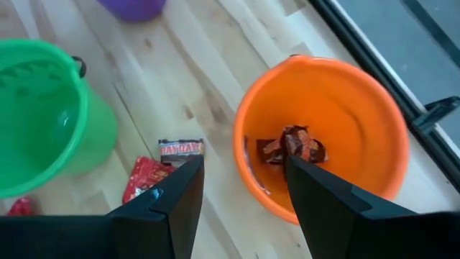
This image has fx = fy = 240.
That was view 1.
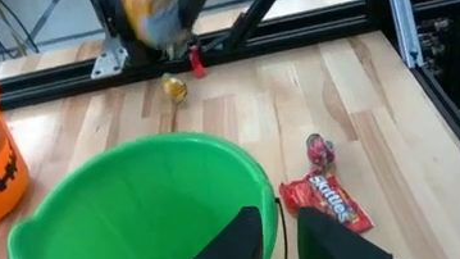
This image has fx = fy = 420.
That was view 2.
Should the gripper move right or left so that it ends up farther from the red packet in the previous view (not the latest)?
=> Right
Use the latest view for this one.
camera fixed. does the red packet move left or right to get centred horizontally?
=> Left
